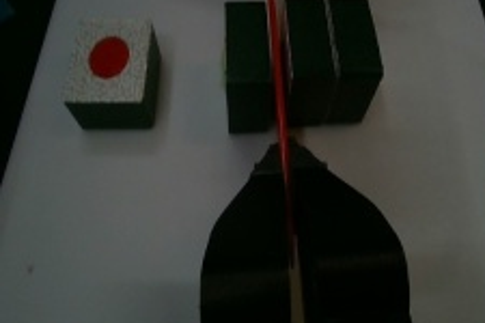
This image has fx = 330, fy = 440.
Grasp planning: width of the dark block @ (251, 102)?

1.9 centimeters.

